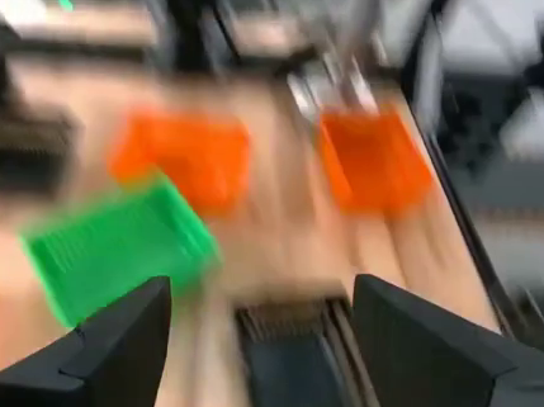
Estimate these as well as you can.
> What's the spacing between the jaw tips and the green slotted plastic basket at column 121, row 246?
around 37.8 centimetres
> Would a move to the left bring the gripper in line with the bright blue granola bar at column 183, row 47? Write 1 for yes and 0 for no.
I can't answer that: there isn't a bright blue granola bar in the photo.
